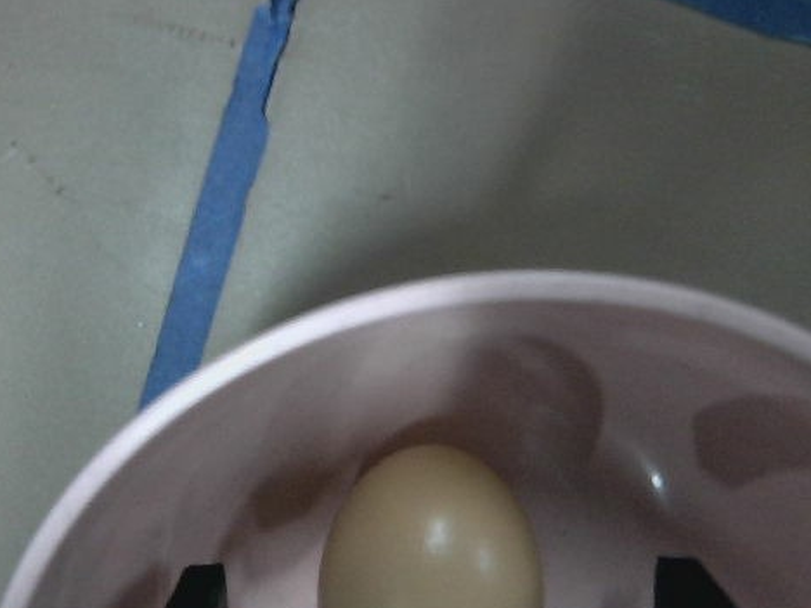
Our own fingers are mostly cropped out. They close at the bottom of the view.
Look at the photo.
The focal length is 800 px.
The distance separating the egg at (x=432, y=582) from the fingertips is 2 cm.
